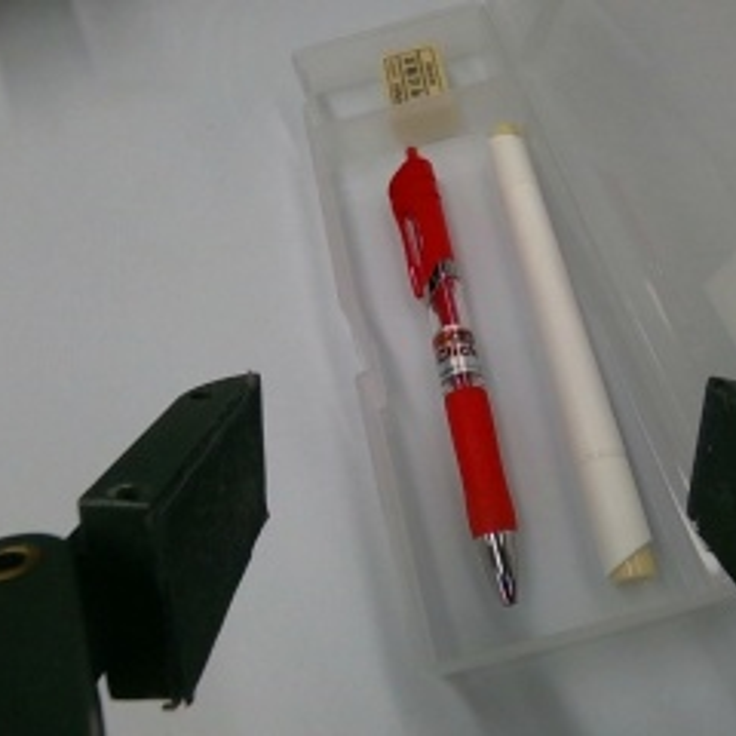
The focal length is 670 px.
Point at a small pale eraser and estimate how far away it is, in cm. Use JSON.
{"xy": [418, 75], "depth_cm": 23.1}
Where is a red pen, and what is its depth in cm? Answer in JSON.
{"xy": [461, 369], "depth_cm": 17.7}
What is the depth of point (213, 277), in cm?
22.0
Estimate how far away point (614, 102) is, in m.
0.232
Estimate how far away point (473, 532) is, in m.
0.159
